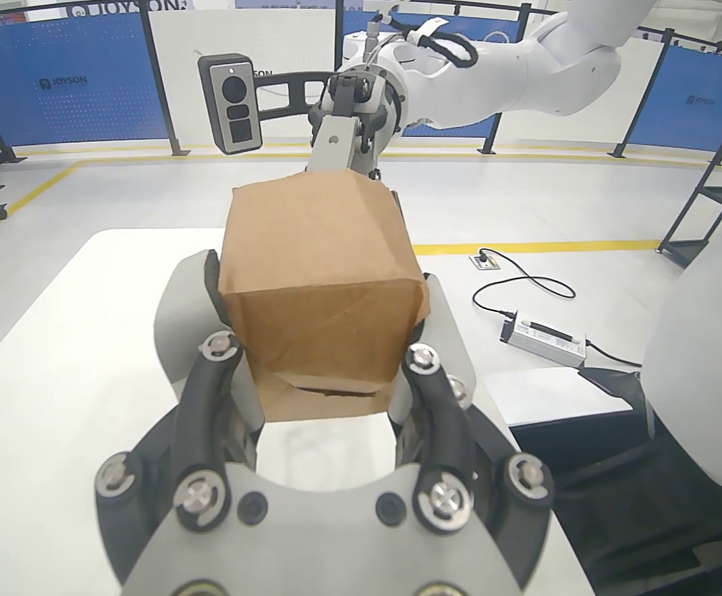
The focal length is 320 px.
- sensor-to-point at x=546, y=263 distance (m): 1.74
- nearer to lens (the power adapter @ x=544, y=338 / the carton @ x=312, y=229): carton
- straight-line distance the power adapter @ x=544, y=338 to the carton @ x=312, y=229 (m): 1.31
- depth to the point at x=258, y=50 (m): 2.26
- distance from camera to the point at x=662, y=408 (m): 0.37
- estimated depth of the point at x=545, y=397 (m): 0.69
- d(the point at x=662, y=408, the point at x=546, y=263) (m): 1.54
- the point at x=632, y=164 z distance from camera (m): 3.06
